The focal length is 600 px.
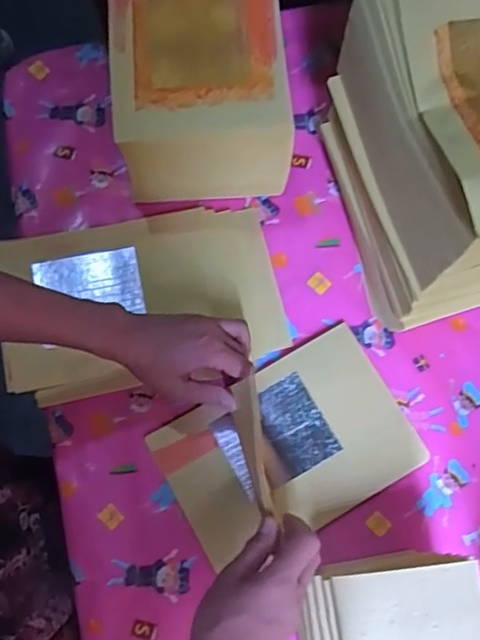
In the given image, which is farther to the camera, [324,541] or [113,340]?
[324,541]

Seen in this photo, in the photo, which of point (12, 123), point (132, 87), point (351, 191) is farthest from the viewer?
point (12, 123)

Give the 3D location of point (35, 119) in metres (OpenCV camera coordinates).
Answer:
(-0.226, -0.220, 0.691)

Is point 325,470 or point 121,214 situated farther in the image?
point 121,214

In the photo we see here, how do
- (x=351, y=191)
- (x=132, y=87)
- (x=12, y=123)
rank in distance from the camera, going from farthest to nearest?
(x=12, y=123) → (x=351, y=191) → (x=132, y=87)

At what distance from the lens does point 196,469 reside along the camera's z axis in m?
0.585

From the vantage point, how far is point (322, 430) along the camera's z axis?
1.923 feet

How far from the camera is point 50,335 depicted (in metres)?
0.472

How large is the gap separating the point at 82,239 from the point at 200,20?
24.2 cm

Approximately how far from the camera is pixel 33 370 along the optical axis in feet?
1.994

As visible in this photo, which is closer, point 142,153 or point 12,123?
point 142,153

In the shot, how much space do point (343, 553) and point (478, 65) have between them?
436 millimetres

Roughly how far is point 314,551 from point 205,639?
0.105 metres

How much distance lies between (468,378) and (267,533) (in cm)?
27.5

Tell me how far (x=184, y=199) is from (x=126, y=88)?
13.0cm

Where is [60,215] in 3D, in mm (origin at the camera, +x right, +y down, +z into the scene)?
(-190, -109, 657)

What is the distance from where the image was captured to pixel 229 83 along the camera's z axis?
1.817 feet

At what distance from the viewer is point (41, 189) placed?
0.664m

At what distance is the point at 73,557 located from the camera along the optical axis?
567 millimetres

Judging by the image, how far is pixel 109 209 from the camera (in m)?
0.661

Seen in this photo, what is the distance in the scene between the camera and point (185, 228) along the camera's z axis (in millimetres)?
644

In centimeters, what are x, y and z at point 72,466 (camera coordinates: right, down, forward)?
(-16.5, 14.6, 59.0)

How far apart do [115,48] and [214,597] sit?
48.3cm
